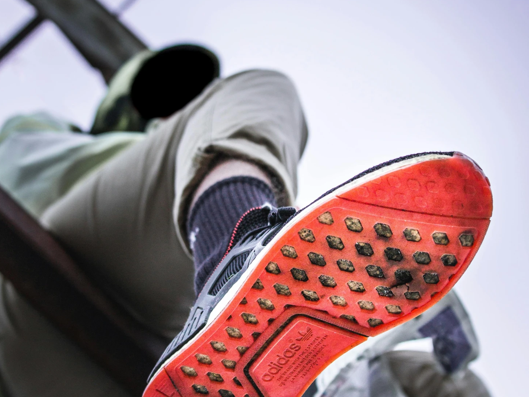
- The navy sock at [221, 219] is how far from the camera?
(A) 291 millimeters (B) 755 millimeters (C) 468 millimeters
- (B)
- Could you estimate how far the sneaker at [314, 294] is from the camera?
(A) 1229 millimeters (B) 381 millimeters (C) 684 millimeters
- (C)
